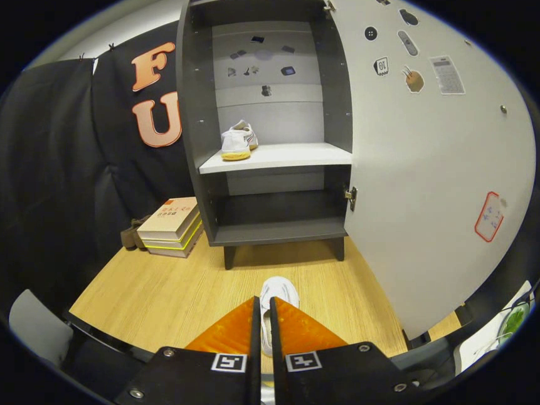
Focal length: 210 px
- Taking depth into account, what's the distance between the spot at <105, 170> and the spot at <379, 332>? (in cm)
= 128.9
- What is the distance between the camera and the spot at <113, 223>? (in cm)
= 85.8
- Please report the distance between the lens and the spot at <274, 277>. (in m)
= 0.449
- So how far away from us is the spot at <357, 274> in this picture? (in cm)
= 47.3
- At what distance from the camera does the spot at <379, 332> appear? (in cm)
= 29.0
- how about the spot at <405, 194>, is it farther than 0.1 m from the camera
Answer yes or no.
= Yes.
